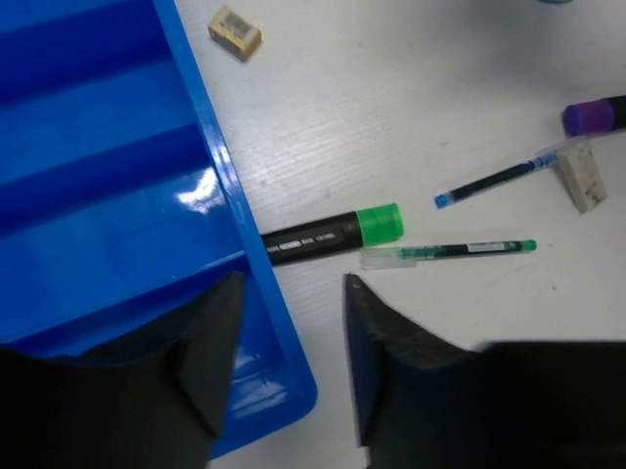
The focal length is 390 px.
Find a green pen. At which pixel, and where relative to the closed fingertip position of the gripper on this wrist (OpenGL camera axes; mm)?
(445,252), offset (112, 6, -142)

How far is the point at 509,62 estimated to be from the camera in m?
0.313

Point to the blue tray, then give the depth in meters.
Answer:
(117, 147), 0.223 meters

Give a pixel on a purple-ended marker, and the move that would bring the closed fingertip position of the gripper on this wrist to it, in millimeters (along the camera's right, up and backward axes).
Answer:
[597,115], offset (238, 114, -153)

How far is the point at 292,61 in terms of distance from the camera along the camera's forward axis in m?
0.293

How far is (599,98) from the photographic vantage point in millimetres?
320

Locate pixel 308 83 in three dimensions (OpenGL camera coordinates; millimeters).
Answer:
(2, 119, -294)

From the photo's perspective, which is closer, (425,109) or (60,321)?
(60,321)

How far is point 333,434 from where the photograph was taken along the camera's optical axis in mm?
283

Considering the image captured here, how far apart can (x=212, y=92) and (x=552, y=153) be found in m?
0.273

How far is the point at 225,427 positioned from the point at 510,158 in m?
0.286

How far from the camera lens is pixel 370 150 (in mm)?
296

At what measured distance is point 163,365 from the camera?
0.227 ft

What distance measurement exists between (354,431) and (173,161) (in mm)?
237

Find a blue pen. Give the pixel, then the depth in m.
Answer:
(499, 179), 0.300 m

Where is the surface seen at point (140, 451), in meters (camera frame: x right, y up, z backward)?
(-0.029, -0.037, -0.066)

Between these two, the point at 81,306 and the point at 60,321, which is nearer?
the point at 60,321

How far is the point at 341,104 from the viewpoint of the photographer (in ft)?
0.970

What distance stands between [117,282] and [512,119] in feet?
1.081

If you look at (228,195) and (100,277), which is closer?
(228,195)

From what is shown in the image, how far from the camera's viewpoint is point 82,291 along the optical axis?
26.5cm

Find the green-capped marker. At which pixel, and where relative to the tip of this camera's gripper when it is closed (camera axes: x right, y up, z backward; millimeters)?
[333, 233], offset (25, 21, -126)
